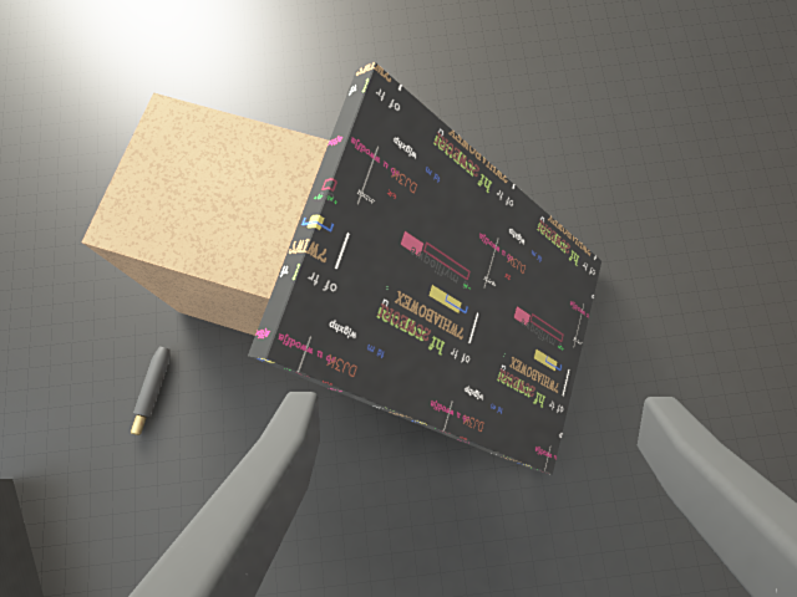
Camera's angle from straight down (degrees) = 16°
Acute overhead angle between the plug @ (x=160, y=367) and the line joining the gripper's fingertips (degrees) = 78°
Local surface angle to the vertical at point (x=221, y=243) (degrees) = 90°
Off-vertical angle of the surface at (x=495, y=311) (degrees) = 46°
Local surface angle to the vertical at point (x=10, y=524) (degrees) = 0°
